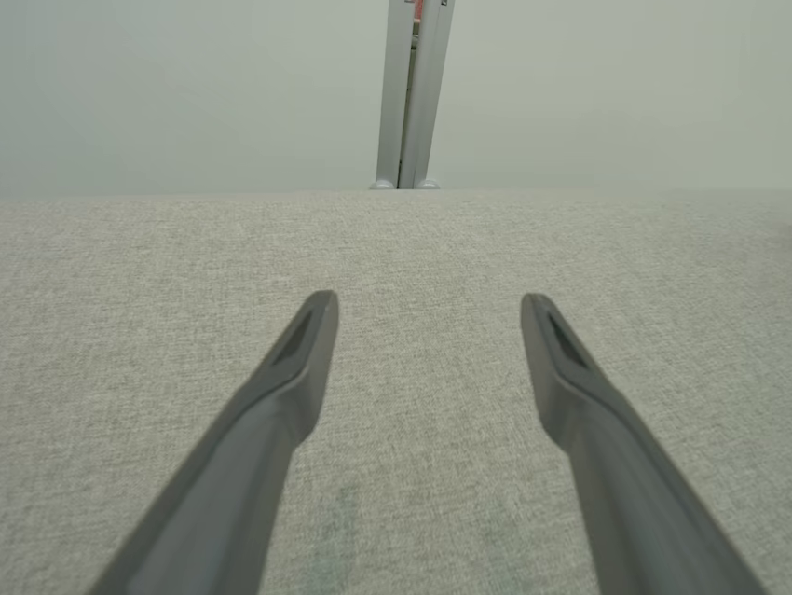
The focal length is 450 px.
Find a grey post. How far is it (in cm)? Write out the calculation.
Location: (423, 75)
Edges: (383, 72), (442, 77)
Apparent size = sqrt((442 - 383)**2 + (77 - 72)**2) = 59 px
Real size ~ 7.7 cm
Distance = focal length * real size / apparent size = 450 * 7.7 / 59 = 58.7 cm
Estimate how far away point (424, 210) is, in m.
0.323
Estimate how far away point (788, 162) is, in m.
0.844
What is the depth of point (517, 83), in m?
0.621
